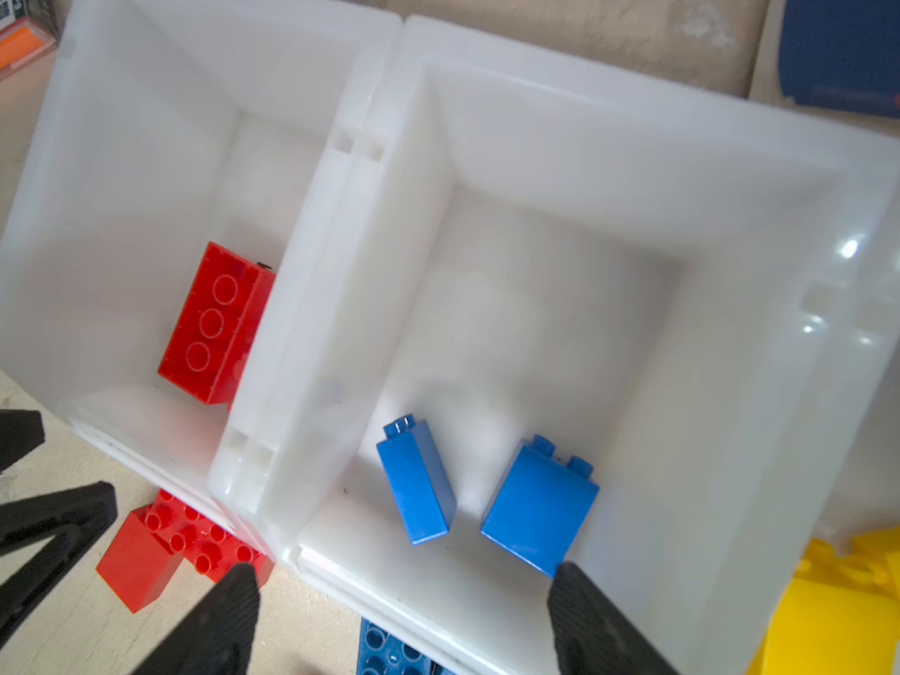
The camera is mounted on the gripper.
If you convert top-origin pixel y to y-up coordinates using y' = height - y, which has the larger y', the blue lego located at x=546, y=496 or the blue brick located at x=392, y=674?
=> the blue lego
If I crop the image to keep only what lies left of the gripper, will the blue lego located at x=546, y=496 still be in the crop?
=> no
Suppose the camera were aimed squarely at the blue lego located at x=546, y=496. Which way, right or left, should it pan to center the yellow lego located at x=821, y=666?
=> right
